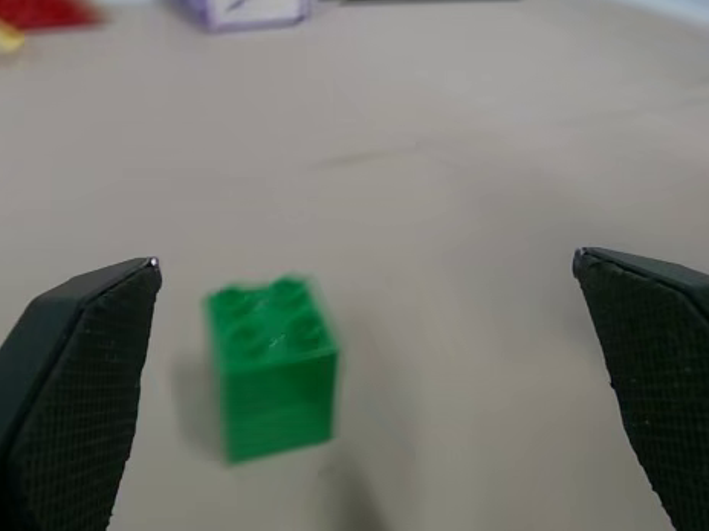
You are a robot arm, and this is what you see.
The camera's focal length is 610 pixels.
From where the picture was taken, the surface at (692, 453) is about 0.076 metres away.
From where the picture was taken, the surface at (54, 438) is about 0.062 metres away.
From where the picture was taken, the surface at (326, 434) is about 0.176 metres away.
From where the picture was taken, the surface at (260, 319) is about 0.161 metres away.
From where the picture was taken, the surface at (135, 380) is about 0.088 metres away.
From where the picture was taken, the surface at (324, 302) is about 0.223 metres away.
